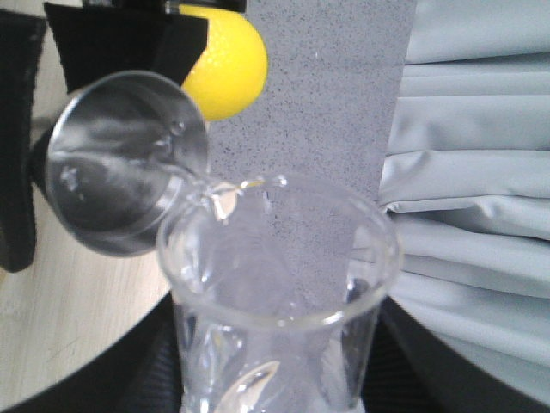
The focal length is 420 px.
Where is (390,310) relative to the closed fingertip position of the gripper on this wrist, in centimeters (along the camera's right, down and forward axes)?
(2.4, -0.7, -2.3)

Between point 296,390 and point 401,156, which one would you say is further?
point 401,156

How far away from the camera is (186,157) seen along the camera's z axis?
123 millimetres

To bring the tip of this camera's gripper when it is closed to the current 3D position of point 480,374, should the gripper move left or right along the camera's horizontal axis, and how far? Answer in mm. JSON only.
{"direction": "right", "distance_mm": 33}

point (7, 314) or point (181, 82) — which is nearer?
point (181, 82)

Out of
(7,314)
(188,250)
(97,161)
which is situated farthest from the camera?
(7,314)

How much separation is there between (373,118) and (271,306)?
0.44 metres

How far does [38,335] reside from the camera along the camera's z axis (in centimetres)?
22.4

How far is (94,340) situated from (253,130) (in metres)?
0.19

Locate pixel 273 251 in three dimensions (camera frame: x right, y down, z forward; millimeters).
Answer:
(-1, 15, 114)

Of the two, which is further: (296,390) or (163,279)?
(163,279)

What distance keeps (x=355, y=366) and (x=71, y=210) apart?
71 mm

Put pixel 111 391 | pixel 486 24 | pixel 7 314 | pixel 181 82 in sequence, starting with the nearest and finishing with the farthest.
pixel 111 391
pixel 181 82
pixel 7 314
pixel 486 24

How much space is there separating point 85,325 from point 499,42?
1.653 ft

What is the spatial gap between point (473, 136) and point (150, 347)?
1.625 feet

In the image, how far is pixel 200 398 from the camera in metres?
0.10

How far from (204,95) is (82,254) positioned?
0.11 metres

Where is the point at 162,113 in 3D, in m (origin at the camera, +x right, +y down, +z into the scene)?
(-0.031, -0.023, 0.113)

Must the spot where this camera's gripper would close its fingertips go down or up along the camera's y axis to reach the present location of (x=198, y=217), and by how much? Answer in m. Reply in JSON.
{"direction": "up", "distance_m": 0.027}

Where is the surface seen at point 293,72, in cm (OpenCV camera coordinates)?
(1.4, -11.2, 37.8)

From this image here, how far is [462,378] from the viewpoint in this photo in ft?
0.23

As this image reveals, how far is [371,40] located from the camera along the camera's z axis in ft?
1.56

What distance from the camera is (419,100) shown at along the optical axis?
0.53 meters

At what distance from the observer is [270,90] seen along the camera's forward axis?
0.36 m

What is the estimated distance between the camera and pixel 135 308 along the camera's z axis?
26.9 centimetres

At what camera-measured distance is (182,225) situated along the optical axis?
0.09 metres

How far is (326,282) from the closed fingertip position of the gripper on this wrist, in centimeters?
1.5
